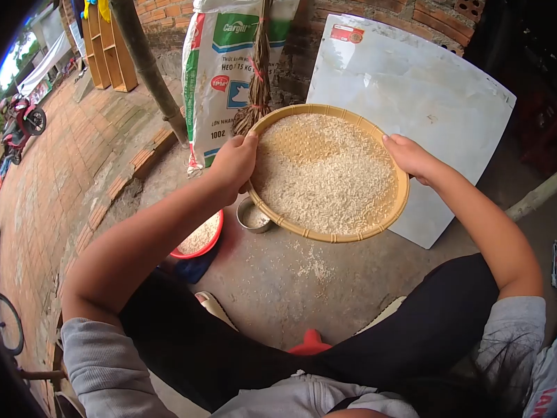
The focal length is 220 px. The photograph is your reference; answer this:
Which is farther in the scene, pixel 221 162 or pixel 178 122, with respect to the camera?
pixel 178 122

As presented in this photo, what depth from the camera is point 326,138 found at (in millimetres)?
351

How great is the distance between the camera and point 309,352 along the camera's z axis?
1.472 feet

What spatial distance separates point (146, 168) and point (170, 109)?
33.4 cm

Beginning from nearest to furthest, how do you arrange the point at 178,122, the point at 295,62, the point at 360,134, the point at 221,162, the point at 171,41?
the point at 221,162 → the point at 360,134 → the point at 295,62 → the point at 178,122 → the point at 171,41

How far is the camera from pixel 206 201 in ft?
0.767

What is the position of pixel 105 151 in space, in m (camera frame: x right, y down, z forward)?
(-1.103, -0.350, 0.989)

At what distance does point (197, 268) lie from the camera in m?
0.689

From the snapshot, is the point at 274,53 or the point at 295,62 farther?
the point at 295,62

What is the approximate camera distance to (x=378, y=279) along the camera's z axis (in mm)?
638

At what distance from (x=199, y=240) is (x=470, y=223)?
0.742m

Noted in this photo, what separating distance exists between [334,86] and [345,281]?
61.3cm

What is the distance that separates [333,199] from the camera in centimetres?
28.9

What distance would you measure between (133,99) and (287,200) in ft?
5.387

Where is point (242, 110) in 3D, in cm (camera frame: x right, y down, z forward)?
(-14.9, -38.7, 77.5)

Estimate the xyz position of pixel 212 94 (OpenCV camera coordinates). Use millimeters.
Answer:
(-248, -409, 674)

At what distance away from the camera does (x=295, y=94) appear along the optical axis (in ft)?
2.793

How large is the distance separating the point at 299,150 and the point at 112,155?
1.235 m

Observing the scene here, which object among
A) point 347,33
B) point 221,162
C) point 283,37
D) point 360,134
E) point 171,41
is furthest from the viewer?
point 171,41

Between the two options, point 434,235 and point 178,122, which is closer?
point 434,235

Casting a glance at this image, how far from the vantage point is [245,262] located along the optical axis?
2.315 feet

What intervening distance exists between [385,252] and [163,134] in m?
1.122

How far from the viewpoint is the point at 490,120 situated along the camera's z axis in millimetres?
334
